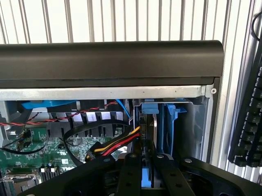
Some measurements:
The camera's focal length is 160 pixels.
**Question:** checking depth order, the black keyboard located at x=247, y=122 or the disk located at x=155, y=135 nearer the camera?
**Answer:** the disk

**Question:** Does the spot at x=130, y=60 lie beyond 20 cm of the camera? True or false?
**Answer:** false

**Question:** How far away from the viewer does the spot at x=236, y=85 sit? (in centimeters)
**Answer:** 31.0 cm

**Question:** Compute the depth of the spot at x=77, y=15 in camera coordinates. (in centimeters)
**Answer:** 28.2 cm

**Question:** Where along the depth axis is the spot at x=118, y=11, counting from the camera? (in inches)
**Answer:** 11.0 in

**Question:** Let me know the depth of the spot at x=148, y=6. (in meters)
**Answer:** 0.277 m

